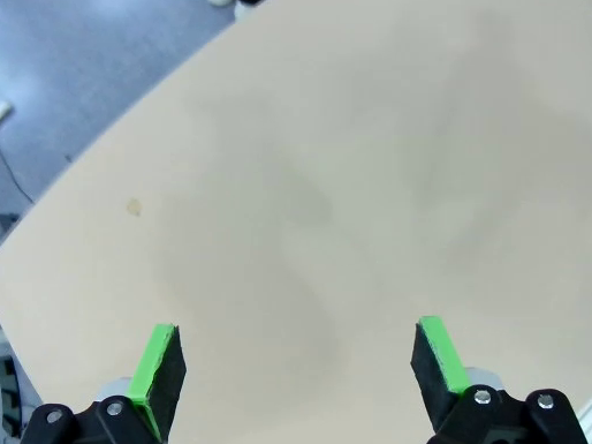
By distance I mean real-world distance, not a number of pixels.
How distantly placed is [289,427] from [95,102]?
4.990 ft

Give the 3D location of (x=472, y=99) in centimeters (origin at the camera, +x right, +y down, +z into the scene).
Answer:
(19.1, -13.1, 41.0)

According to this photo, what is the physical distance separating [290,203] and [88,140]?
1357mm

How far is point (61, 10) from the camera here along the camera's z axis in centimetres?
160.1

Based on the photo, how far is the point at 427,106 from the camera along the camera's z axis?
0.415 meters

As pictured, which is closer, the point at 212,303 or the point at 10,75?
the point at 212,303

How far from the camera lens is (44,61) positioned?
1566 mm

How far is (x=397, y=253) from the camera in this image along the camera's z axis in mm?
400

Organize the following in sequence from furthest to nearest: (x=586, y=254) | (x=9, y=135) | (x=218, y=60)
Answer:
(x=9, y=135)
(x=218, y=60)
(x=586, y=254)

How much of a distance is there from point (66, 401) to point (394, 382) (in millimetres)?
381

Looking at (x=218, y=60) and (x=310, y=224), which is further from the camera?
(x=218, y=60)

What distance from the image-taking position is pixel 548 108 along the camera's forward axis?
39.9 centimetres

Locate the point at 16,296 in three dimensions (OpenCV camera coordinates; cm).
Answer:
(-35.7, 9.7, 44.6)

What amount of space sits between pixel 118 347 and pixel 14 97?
1739 mm

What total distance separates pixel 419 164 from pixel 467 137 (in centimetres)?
6.1

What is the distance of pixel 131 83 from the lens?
58.23 inches

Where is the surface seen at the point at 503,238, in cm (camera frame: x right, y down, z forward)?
(21.1, 1.7, 38.9)

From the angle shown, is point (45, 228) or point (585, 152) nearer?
point (585, 152)

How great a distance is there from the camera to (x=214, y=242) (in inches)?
16.63

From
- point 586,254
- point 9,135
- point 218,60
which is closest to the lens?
point 586,254

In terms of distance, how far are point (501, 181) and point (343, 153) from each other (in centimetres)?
16.8

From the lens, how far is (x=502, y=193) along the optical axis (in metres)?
0.395

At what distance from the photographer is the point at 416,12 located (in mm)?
431
